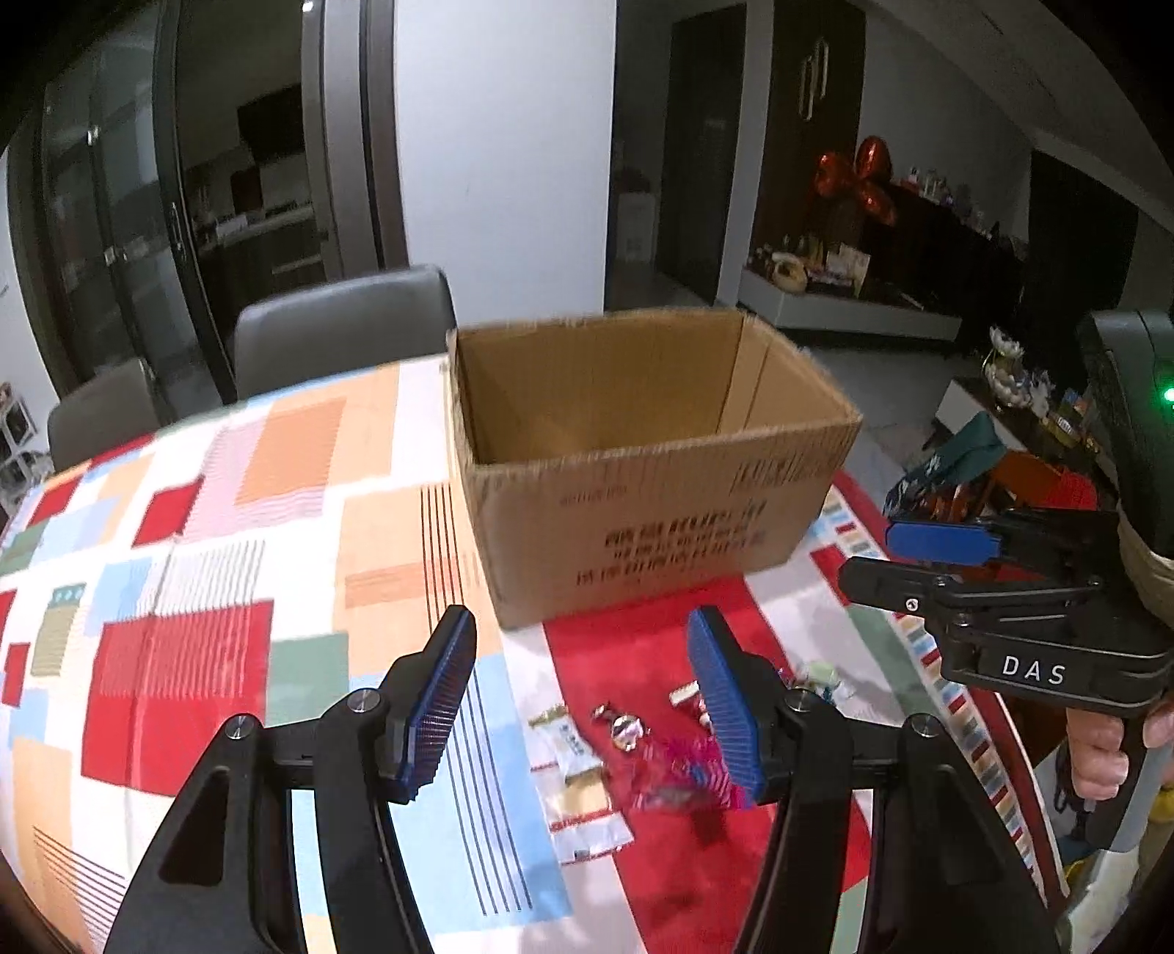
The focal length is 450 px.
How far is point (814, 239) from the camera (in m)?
2.030
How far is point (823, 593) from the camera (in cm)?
32.3
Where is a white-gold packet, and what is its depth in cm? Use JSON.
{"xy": [577, 771], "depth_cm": 21.8}
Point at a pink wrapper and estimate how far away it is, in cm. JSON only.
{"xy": [679, 775], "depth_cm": 20.2}
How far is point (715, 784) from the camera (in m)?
0.199
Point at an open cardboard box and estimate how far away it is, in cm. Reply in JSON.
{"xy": [661, 514], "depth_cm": 24.0}
